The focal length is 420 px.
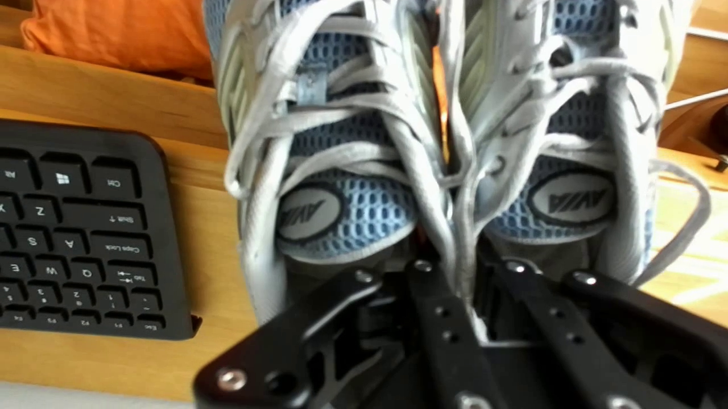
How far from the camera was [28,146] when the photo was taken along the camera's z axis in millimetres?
195

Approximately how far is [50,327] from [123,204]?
111 mm

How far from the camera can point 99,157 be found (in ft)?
0.650

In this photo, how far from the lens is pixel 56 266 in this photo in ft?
0.738

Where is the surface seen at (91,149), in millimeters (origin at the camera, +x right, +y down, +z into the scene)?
(-128, -27, 195)

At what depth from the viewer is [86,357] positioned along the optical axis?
1.010 ft

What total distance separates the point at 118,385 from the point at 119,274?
6.21 inches

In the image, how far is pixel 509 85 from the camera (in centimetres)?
12.6

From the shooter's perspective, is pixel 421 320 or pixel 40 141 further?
pixel 40 141

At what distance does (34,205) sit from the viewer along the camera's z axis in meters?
0.206

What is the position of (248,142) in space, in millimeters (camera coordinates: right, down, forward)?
(-36, -19, 126)

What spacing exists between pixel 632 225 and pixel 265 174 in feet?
0.377

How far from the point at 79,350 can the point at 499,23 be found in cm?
34.4

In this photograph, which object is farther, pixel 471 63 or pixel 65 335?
pixel 65 335

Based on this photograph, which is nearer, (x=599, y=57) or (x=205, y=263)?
(x=599, y=57)

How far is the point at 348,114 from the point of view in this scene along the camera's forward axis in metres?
0.126

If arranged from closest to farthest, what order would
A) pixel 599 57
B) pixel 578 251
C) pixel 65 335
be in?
pixel 599 57
pixel 578 251
pixel 65 335

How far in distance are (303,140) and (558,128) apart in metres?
0.080

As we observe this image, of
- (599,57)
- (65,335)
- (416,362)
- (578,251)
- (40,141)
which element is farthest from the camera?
(65,335)

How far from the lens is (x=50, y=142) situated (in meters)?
0.194

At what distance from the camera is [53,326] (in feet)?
0.825

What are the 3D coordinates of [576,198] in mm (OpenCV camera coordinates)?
(69, -2, 137)
